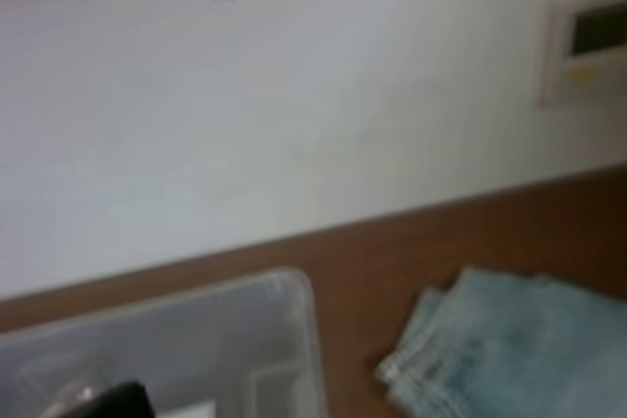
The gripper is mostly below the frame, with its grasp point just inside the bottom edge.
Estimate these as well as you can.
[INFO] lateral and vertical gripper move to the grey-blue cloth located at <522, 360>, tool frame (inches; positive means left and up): (-6, -9)
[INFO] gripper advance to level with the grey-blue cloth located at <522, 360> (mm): 300
